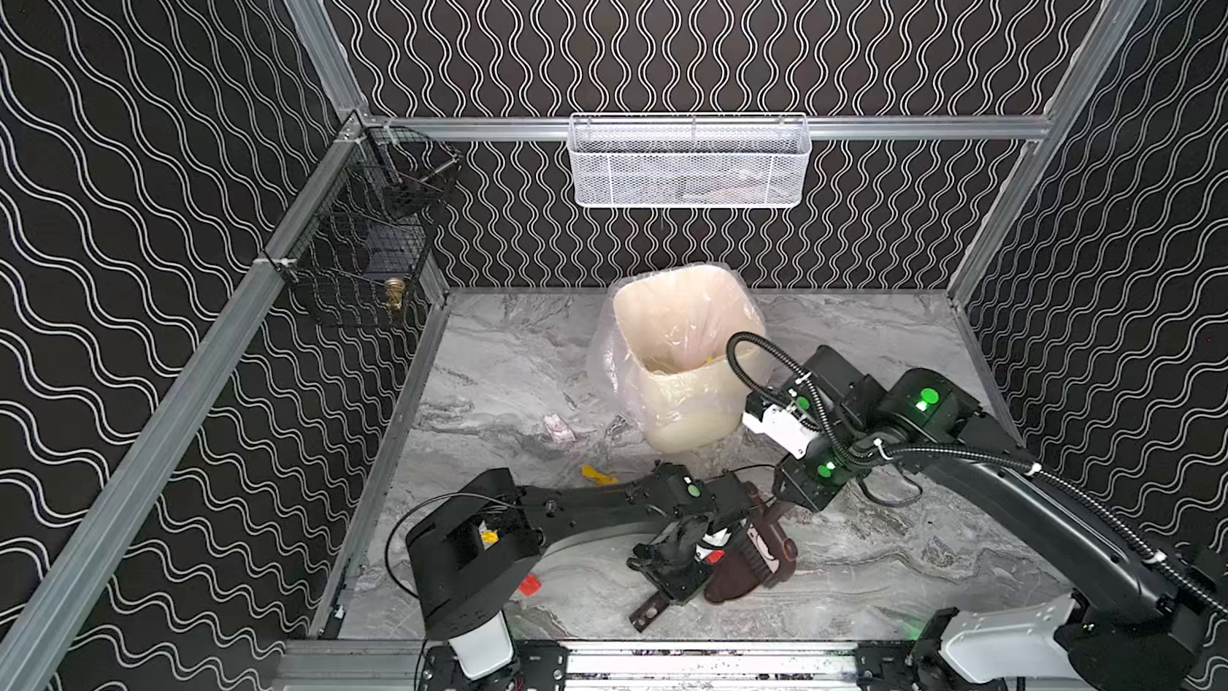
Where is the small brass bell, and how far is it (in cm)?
(395, 286), 83.1 cm
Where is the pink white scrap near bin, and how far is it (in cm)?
(559, 430), 99.7 cm
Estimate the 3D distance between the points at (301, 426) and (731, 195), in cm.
75.7
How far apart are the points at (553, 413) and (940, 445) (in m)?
0.730
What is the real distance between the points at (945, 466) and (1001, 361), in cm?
80.7
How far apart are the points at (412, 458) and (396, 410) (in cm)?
16.2
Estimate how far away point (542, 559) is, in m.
0.478
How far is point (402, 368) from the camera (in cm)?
114.1
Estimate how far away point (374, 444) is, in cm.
101.9
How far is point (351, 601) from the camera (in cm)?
82.7
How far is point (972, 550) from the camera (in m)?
0.873
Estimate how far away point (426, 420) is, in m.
1.024
